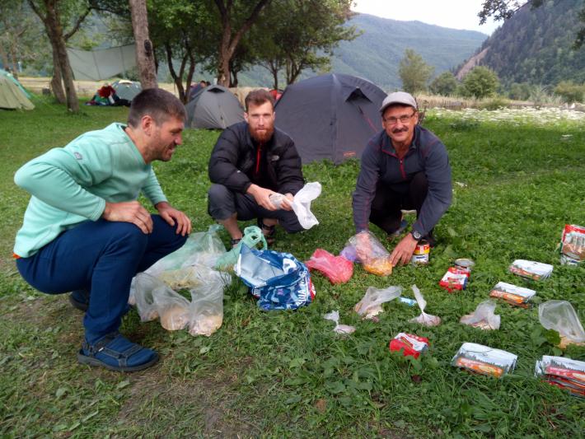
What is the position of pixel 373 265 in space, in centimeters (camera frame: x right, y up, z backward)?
(65, -37, -317)

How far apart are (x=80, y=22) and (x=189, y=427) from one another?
22.0 metres

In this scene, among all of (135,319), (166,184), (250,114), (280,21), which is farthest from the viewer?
(280,21)

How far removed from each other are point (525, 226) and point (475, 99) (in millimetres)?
22639

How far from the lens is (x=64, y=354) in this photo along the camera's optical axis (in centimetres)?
234

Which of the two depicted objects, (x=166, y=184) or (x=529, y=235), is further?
(x=166, y=184)

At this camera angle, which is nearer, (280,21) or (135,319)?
(135,319)

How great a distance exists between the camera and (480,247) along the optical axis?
11.5 ft

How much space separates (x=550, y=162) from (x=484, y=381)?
6.45m

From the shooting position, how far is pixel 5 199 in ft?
19.2

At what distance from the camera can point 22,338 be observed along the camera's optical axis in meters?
2.49

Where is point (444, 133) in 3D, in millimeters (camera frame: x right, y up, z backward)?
(3868, 2180, -10078)

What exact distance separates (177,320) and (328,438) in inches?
48.4

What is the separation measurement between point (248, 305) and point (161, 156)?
1.13m

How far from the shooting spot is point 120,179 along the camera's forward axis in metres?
2.26

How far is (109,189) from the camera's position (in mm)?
2260

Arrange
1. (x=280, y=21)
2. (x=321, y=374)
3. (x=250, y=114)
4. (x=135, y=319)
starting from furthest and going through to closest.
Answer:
1. (x=280, y=21)
2. (x=250, y=114)
3. (x=135, y=319)
4. (x=321, y=374)

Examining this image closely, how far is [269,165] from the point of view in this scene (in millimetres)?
3582

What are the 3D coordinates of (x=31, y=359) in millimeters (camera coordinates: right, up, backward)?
(-1514, -813, -2299)

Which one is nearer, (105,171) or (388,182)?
(105,171)

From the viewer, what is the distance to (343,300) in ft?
9.14

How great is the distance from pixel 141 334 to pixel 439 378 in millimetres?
1769

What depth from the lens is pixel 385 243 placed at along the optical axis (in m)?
3.76
